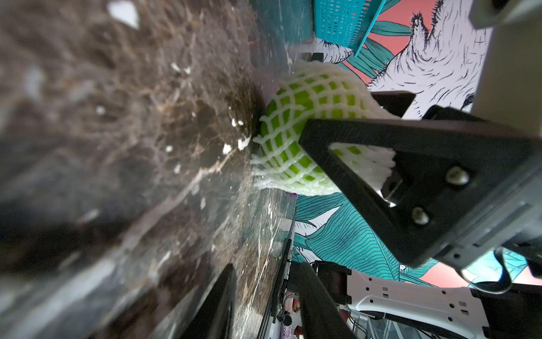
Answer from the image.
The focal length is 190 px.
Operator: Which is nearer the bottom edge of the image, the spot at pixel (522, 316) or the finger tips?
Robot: the spot at pixel (522, 316)
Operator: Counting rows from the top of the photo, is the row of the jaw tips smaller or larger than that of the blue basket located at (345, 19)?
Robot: larger
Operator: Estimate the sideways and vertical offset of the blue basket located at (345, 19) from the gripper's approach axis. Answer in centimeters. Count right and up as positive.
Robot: (+14.4, +15.2)
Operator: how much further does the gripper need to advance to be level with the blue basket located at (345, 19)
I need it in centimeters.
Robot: 35.6
